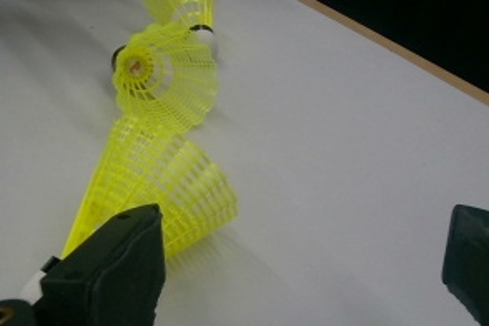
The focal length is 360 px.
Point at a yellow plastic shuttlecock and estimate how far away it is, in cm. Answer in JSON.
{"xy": [165, 85], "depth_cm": 23.6}
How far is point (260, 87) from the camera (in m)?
0.296
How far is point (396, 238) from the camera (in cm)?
20.5
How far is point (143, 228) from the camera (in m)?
0.082
